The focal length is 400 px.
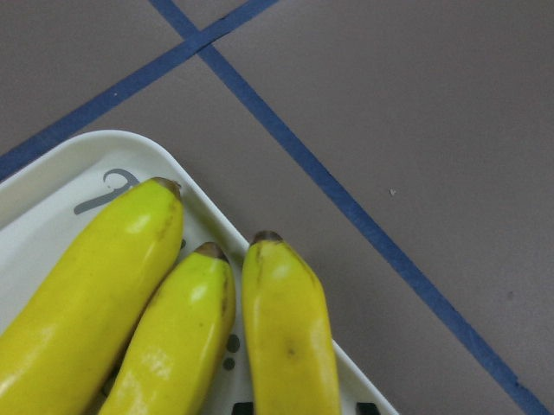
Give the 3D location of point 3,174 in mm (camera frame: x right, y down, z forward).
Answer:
(-124, -16, 182)

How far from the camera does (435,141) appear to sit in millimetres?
220

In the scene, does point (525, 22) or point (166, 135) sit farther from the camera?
point (525, 22)

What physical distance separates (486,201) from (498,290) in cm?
4.7

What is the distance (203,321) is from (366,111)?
141 mm

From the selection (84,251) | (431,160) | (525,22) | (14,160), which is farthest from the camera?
(525,22)

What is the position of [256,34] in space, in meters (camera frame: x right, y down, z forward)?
(-0.011, -0.096, 0.220)

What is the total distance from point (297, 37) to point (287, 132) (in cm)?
5.8

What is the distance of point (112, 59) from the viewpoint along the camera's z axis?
0.204 meters

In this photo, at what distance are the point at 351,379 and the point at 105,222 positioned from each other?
0.398 ft

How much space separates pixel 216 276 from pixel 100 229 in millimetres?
46

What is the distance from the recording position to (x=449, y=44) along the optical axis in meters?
0.238

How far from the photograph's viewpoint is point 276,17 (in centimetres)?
22.5

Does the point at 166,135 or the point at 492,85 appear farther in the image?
the point at 492,85

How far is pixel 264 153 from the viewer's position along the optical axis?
203mm

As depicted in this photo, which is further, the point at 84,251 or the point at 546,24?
the point at 546,24

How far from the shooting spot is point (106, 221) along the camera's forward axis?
0.488 ft

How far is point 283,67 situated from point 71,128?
111 mm

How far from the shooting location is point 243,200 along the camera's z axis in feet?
0.641

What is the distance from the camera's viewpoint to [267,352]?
133 mm

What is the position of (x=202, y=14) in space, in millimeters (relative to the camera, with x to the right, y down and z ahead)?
(-41, -107, 219)

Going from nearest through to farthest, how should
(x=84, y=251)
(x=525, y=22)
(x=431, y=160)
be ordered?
(x=84, y=251)
(x=431, y=160)
(x=525, y=22)

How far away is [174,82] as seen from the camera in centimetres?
20.6
